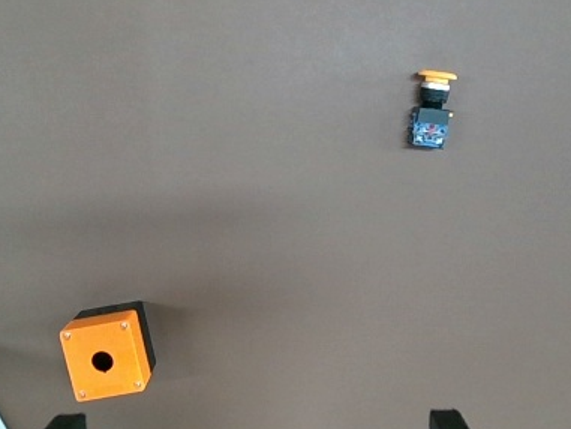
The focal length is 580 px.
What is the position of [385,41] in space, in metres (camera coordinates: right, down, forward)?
(0.104, -0.179, 0.595)

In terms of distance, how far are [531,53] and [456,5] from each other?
3.71 inches

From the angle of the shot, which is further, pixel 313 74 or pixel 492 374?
pixel 492 374

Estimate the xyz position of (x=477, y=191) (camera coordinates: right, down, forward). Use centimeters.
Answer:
(20.8, -2.5, 62.3)

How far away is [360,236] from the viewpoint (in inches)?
24.82

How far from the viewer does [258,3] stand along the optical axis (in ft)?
1.93

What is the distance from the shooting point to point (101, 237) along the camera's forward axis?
628 millimetres

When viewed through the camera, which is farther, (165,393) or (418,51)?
(165,393)

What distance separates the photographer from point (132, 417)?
664 millimetres

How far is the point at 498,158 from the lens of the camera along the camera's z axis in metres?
0.62

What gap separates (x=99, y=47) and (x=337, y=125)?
0.26m

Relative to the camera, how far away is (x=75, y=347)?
0.58 meters

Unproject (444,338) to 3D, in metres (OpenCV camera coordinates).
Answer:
(0.180, 0.140, 0.652)

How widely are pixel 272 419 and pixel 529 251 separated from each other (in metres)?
0.35

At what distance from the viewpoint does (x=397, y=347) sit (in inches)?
25.72

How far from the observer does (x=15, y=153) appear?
61.1 cm

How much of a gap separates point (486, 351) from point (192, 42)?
46.8 cm

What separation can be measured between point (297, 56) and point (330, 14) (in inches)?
2.12

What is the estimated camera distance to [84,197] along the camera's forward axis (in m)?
0.62

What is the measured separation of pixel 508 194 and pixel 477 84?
4.85 inches
